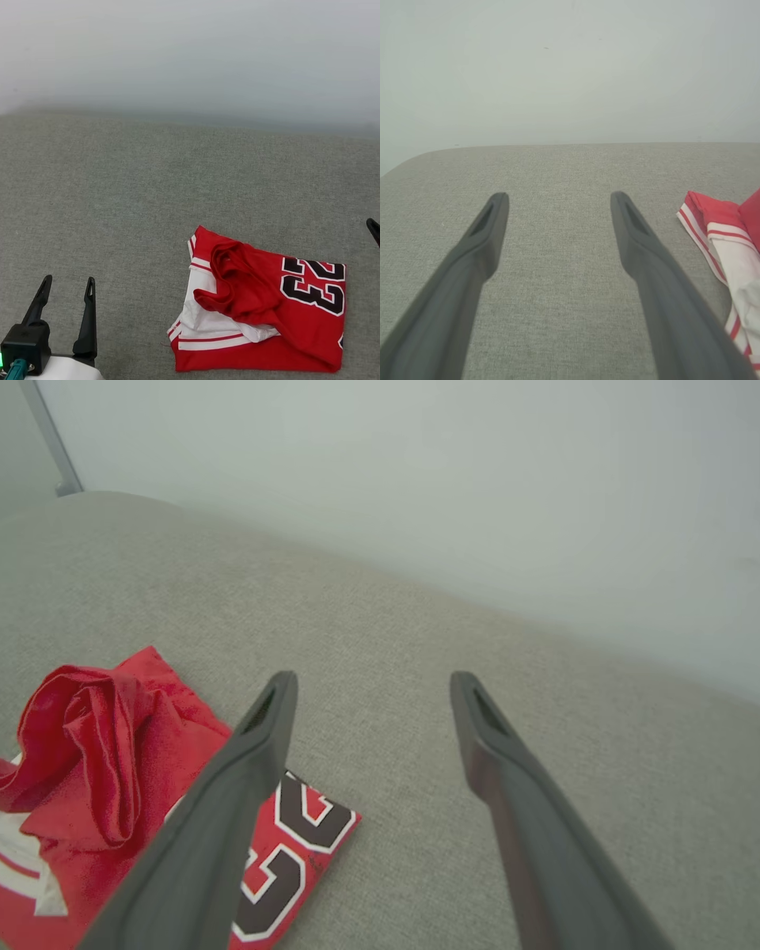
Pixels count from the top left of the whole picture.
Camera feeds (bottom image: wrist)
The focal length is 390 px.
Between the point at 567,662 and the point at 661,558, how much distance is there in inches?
8.14

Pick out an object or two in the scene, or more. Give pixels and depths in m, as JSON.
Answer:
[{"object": "garment", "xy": [93, 784], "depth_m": 0.192}]

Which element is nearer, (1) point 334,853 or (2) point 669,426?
(1) point 334,853

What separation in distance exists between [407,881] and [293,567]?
345 millimetres

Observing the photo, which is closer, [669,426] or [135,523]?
[669,426]

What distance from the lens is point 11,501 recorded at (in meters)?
0.792

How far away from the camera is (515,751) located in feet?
0.264

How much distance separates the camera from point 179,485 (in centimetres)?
73.0

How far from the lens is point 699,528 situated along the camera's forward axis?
0.410 m

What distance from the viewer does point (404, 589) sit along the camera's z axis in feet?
1.427

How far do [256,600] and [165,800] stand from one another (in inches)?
8.85

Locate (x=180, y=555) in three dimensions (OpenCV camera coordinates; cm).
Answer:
(-23.2, -12.8, 43.9)

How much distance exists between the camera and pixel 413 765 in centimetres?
27.0

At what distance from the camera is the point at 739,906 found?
227 mm

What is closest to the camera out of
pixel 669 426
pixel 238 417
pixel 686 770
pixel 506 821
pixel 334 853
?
pixel 506 821

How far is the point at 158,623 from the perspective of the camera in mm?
349

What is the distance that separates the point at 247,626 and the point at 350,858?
0.223 m

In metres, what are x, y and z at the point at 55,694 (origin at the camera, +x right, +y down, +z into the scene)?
(-0.180, 0.017, 0.206)
